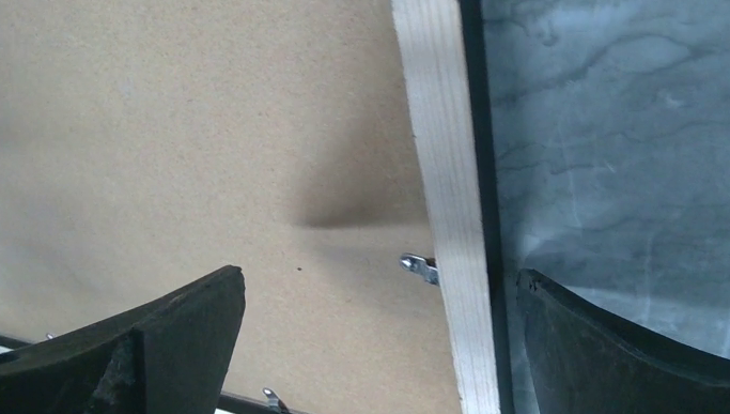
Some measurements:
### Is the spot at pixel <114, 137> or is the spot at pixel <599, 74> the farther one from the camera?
The spot at pixel <114, 137>

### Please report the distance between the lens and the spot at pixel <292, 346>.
0.22 m

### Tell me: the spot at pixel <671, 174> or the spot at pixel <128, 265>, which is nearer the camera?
The spot at pixel <671, 174>

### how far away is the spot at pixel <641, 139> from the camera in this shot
0.11 m

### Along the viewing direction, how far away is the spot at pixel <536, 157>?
0.13 m

